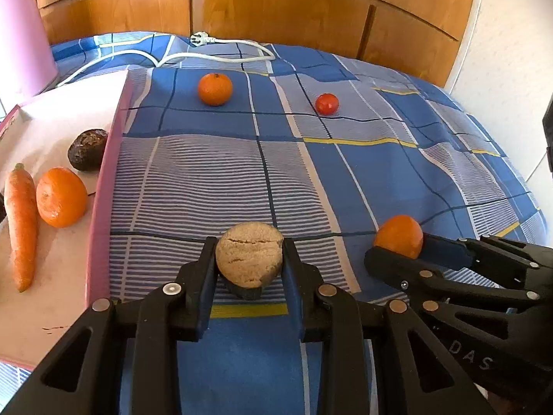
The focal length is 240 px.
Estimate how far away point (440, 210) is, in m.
0.165
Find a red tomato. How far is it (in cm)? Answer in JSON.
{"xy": [327, 104], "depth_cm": 25.6}
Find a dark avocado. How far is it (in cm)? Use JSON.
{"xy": [87, 149], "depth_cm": 15.0}
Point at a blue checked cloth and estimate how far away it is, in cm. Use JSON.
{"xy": [328, 183], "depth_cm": 18.7}
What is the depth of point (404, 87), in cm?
37.6
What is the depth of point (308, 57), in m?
0.389
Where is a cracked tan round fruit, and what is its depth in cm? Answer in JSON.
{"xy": [249, 254], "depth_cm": 10.1}
